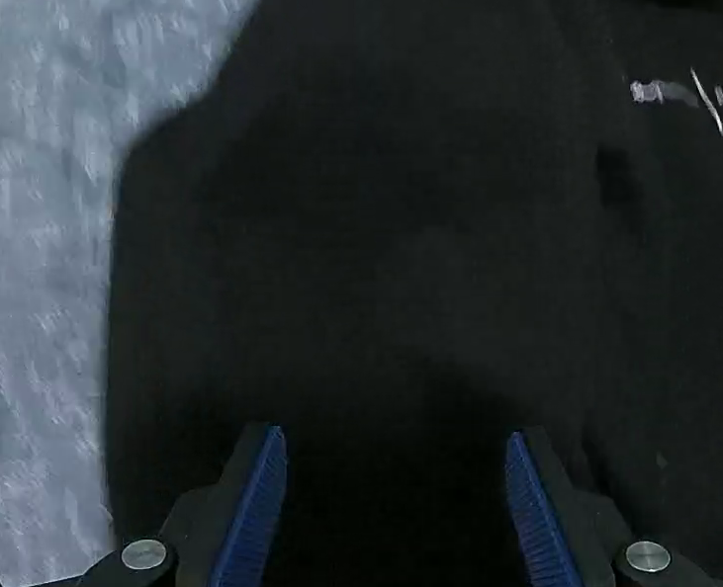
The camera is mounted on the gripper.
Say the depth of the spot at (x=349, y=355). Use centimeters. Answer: 14.1cm
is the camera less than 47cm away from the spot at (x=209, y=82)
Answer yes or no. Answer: yes
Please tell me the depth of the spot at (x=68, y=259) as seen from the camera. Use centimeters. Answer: 15.8cm
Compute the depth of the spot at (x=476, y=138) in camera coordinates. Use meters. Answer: 0.159m
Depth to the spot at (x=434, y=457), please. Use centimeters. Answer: 13.6cm
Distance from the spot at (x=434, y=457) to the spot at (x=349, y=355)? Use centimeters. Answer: 3.1cm
